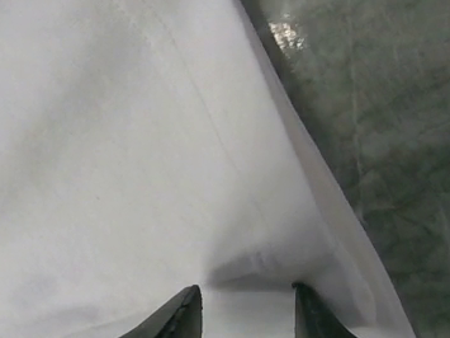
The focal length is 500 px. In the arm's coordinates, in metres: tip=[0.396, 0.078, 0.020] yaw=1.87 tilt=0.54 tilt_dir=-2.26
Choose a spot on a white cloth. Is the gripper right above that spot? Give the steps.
White cloth: pixel (81, 145)
Where the gripper would land: (255, 288)
Error right in the picture ≈ -0.056 m
Error up in the picture ≈ 0.041 m
Picture right, in the arm's axes = (cos(yaw), sin(yaw)) = (cos(1.87), sin(1.87)) = (-0.295, 0.956)
Picture up, in the arm's axes = (-sin(yaw), cos(yaw)) = (-0.956, -0.295)
Move = error right × picture right + error up × picture up = -0.056 × (-0.295, 0.956) + 0.041 × (-0.956, -0.295) = (-0.023, -0.066) m
Target = tip + move = (0.396, 0.078) + (-0.023, -0.066) = (0.373, 0.012) m
Length of the move = √((-0.023)² + (-0.066)²) = 0.070 m
Lined up (within 0.02 m)? 0.070 ≥ 0.02, so no
